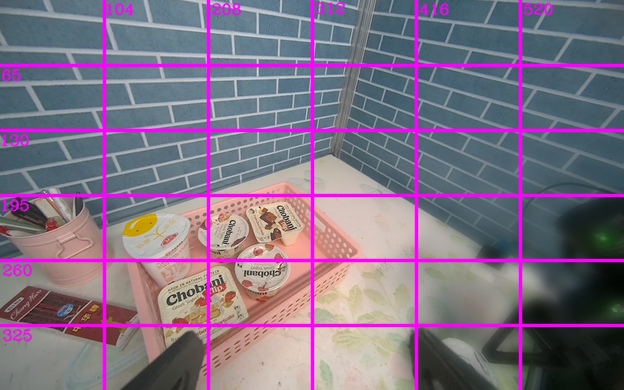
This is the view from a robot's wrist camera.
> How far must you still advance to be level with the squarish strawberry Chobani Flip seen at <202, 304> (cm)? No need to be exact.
Roughly 17 centimeters
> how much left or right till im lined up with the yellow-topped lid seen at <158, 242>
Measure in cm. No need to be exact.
Left by 22 centimeters
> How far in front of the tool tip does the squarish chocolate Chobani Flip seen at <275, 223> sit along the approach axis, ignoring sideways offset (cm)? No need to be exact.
Roughly 34 centimeters
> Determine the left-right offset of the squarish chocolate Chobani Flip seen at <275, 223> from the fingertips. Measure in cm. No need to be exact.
Left by 6 centimeters
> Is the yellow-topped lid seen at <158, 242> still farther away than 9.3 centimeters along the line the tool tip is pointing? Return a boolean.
True
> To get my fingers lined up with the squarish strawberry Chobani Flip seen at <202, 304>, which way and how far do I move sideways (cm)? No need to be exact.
Left by 15 centimeters
